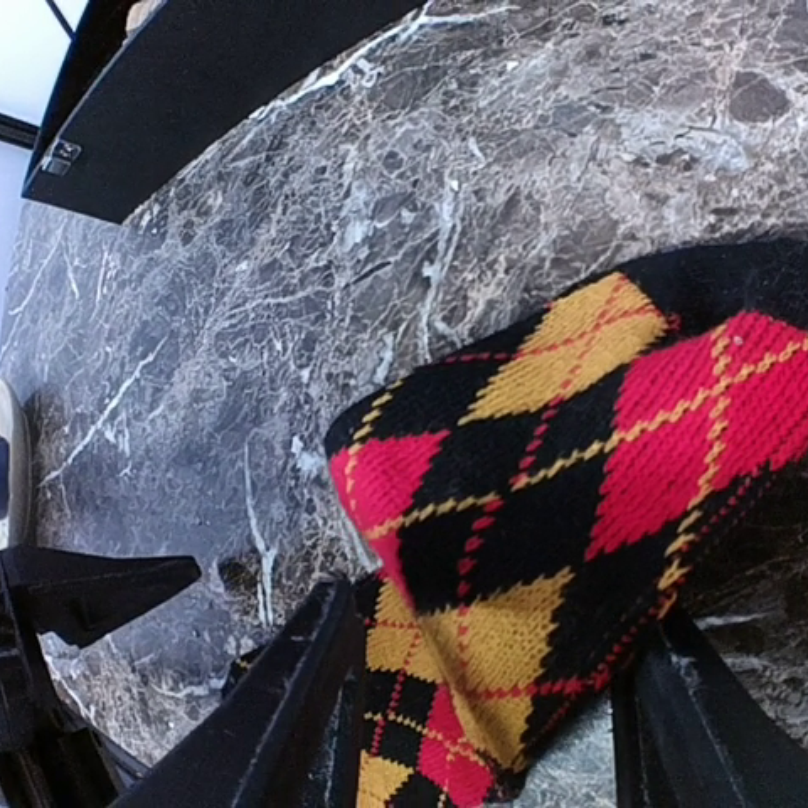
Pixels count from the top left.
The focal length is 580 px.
Figure out the distance from the fingertips to the small silver latch.
(A) 65 cm
(B) 32 cm

B

